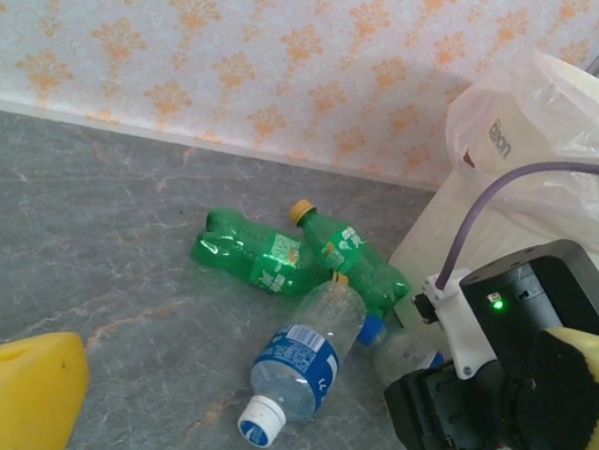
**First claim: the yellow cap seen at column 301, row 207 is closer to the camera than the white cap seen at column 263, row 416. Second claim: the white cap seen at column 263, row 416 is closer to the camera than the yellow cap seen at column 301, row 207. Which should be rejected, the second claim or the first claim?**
the first claim

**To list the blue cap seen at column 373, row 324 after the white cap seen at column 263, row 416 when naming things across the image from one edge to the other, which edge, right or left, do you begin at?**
left

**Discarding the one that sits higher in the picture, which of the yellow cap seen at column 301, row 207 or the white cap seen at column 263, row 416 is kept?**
the white cap

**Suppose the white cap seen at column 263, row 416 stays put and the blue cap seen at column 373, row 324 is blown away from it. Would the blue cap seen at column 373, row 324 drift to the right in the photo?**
yes

